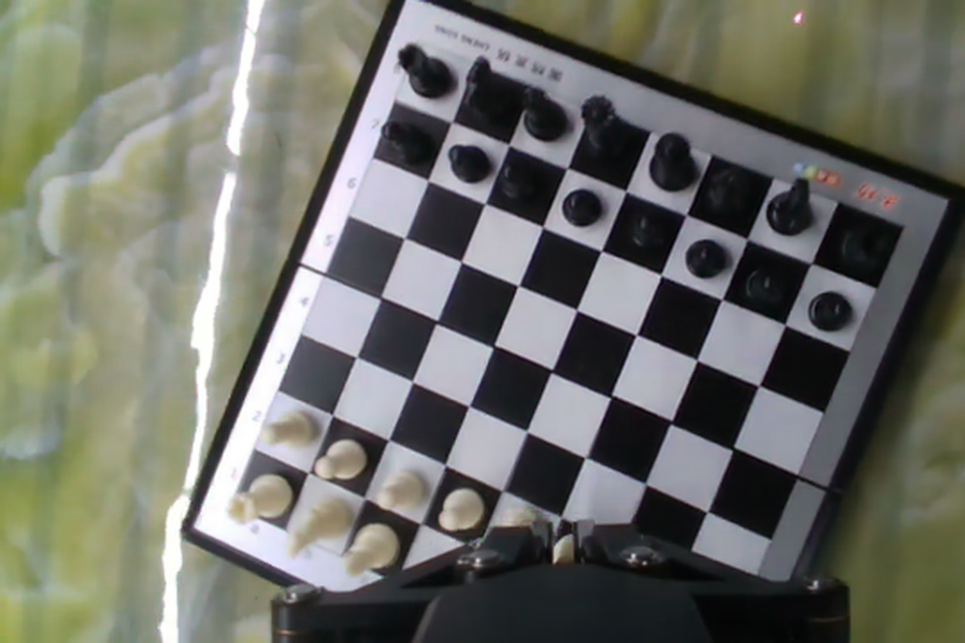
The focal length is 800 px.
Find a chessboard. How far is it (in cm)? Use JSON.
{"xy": [590, 340], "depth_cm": 27.7}
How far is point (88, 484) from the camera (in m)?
0.315
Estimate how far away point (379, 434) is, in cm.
28.4
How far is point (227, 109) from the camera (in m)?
0.311
